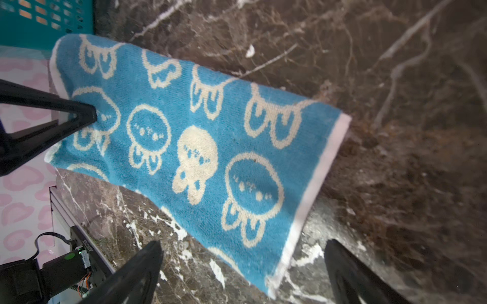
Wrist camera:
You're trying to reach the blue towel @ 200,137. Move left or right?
Pretty sure it's left.

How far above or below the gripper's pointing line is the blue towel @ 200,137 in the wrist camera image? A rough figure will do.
Around 3 cm up, I think.

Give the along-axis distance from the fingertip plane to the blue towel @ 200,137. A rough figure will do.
Approx. 8 cm.

